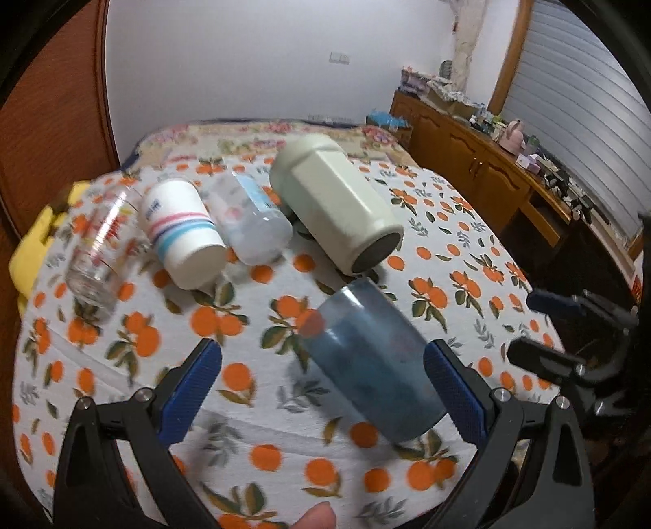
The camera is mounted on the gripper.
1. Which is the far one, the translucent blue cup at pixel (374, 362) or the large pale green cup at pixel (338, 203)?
the large pale green cup
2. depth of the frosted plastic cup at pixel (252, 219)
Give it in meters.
approx. 0.20 m
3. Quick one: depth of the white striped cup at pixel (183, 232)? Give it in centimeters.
approx. 17 cm
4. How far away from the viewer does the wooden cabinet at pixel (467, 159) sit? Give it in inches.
approx. 51 in
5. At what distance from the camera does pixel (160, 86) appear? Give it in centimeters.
approx. 125 cm
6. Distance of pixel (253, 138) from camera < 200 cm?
yes
